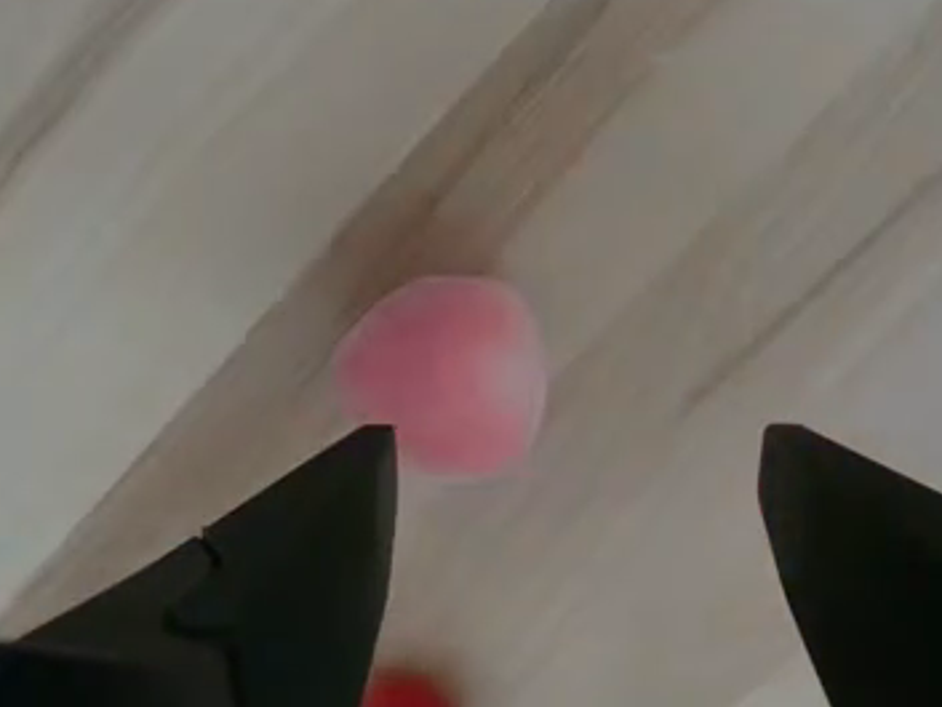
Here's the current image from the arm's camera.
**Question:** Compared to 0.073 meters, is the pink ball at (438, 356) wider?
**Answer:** no

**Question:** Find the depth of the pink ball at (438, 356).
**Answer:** Its depth is about 5.4 inches.

